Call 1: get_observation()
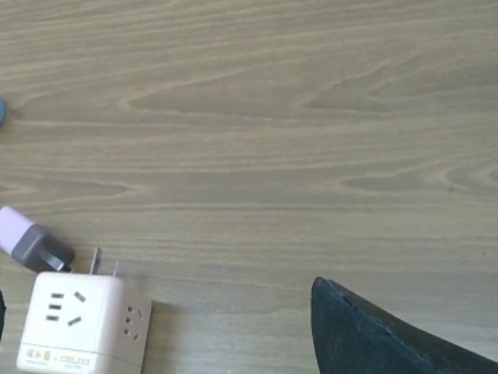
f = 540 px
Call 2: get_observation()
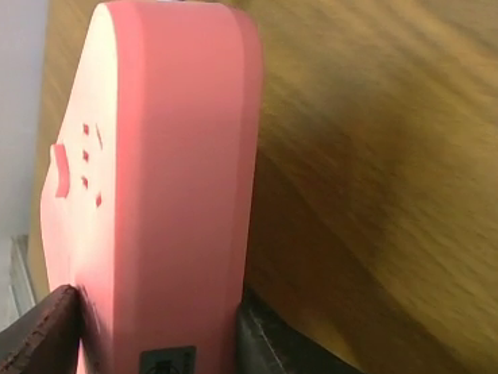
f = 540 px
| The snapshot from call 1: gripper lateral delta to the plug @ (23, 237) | 8.9 centimetres to the left |
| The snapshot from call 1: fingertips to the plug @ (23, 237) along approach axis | 13.0 centimetres |
